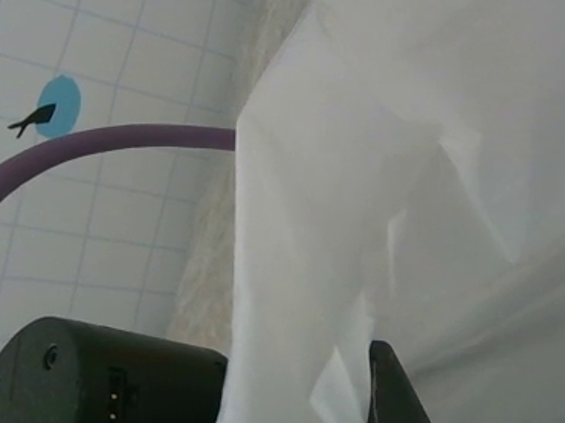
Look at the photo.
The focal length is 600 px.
10 cm — is the surface at (52, 332) closer than that to the camera? Reply YES or NO.
NO
What's the range from the camera to the surface at (260, 28)?
76 cm
Given the surface at (539, 326) and the surface at (95, 26), return the one closer to the camera.
the surface at (539, 326)
